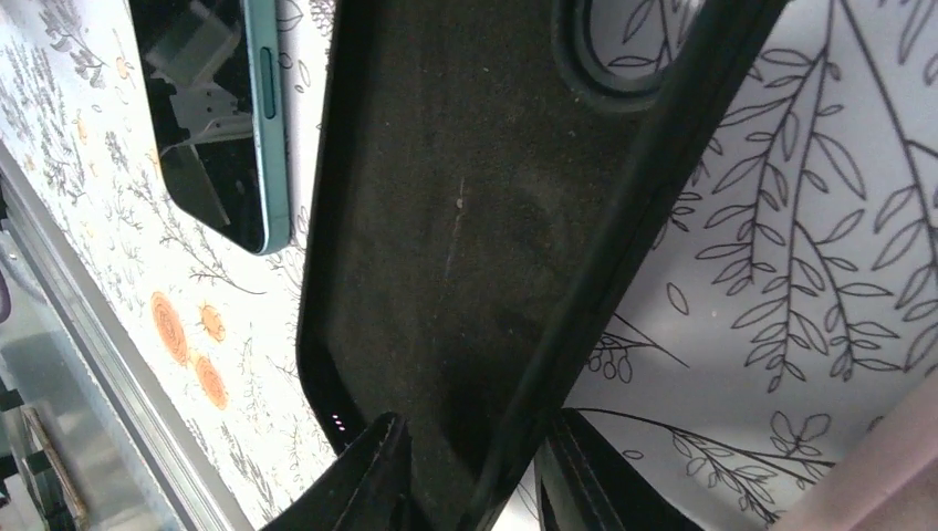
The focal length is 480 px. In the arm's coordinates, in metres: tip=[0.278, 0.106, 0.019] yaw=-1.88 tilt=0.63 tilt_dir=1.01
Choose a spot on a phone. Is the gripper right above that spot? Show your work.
Phone: pixel (206, 39)
Going straight down, the gripper lands at: (495, 425)
Offset right in the picture ≈ -0.092 m
Offset up in the picture ≈ 0.084 m
Picture right, in the arm's axes = (cos(yaw), sin(yaw)) = (cos(-1.88), sin(-1.88)) = (-0.304, -0.953)
Picture up, in the arm's axes = (-sin(yaw), cos(yaw)) = (0.953, -0.304)
Move = offset right × picture right + offset up × picture up = -0.092 × (-0.304, -0.953) + 0.084 × (0.953, -0.304) = (0.108, 0.062) m
New position = tip + move = (0.278, 0.106) + (0.108, 0.062) = (0.386, 0.168) m
Length of the move = √(0.108² + 0.062²) = 0.125 m
Lined up (within 0.02 m)? 0.125 ≥ 0.02, so no
